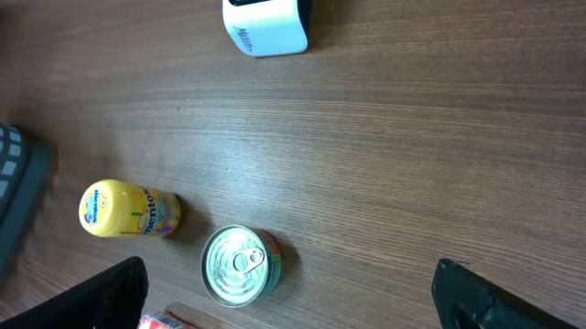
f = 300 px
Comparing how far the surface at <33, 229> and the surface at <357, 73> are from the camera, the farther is the surface at <33, 229>.
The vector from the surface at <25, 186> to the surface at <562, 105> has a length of 0.696 m.
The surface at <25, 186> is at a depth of 0.476 m.
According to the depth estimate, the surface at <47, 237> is 0.451 m from the camera.
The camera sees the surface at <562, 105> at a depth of 0.236 m.
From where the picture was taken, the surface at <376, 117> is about 0.293 m away.
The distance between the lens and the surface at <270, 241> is 0.290 m.
